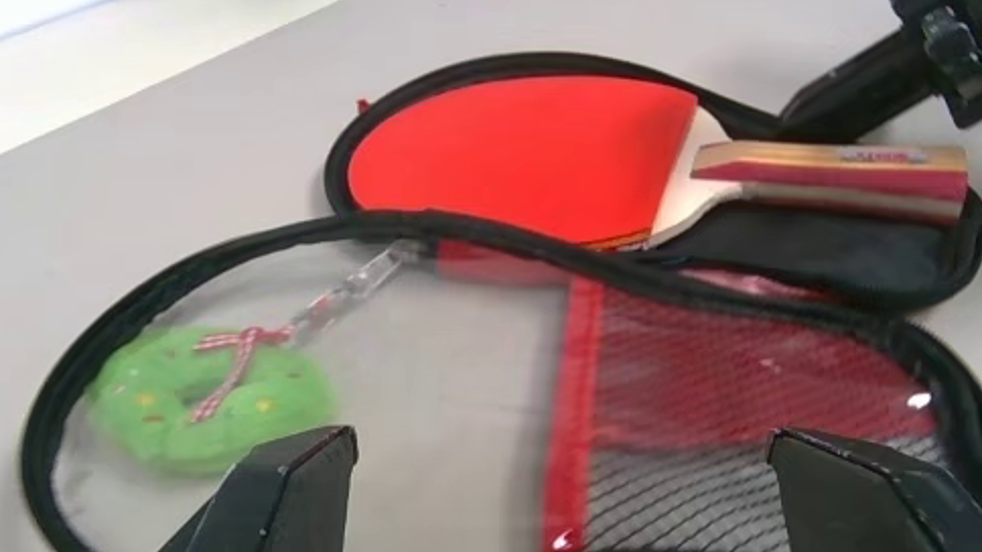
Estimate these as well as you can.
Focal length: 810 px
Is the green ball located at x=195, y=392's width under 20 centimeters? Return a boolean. True
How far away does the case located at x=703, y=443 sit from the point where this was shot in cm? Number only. 22.6
